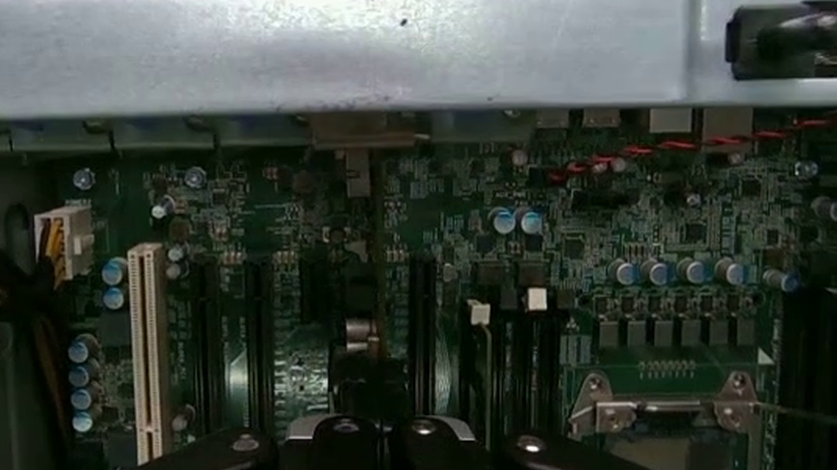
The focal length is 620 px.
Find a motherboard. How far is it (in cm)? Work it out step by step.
Location: (491, 286)
Edges: (70, 283), (780, 314)
Size in pixels = √((780 - 70)² + (314 - 283)²) = 711 px
Physical size ≈ 27.2 cm
Depth = focal length × physical size / size in pixels = 620 × 27.2 / 711 = 23.7 cm
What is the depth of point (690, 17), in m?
0.08
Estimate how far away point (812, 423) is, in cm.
23.6
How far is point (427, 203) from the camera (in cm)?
23.1
